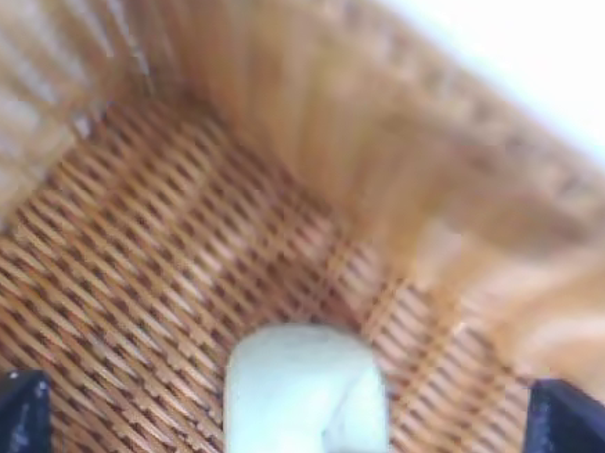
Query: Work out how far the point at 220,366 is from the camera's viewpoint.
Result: ~21.1 cm
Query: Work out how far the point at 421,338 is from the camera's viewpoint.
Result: ~21.5 cm
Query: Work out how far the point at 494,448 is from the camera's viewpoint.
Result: ~21.0 cm
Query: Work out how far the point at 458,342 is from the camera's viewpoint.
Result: ~21.4 cm
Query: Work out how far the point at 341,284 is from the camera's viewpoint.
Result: ~21.6 cm
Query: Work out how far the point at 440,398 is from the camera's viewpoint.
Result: ~21.2 cm
